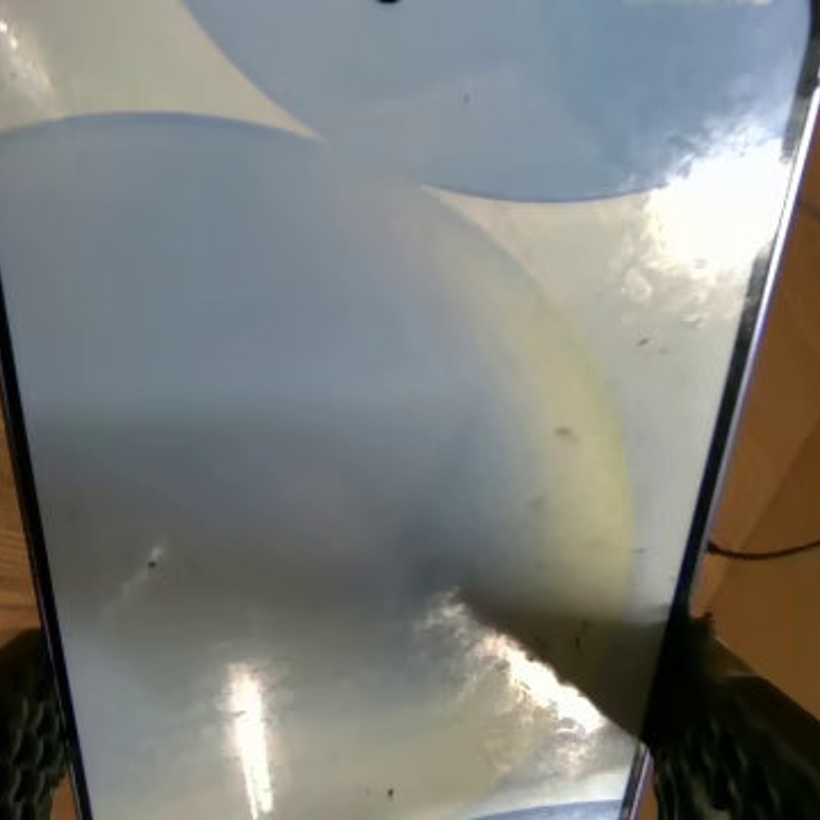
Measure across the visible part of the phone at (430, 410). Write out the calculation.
Physical size ≈ 7.6 cm
Opposite edges: (5, 410), (736, 410)
Size in the image = 736 − 5 = 731 px
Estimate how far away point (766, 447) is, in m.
0.751
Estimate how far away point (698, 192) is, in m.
0.067
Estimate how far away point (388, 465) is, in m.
0.079
